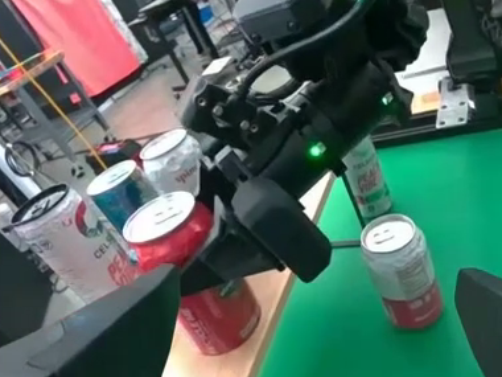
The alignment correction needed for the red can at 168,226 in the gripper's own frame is 8.8cm to the left and 5.6cm down.
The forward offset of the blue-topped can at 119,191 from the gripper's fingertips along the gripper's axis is 27.1cm.
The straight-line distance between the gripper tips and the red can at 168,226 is 20.6cm.
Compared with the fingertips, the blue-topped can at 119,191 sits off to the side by 15.6cm to the left.
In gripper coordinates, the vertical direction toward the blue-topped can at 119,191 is down.
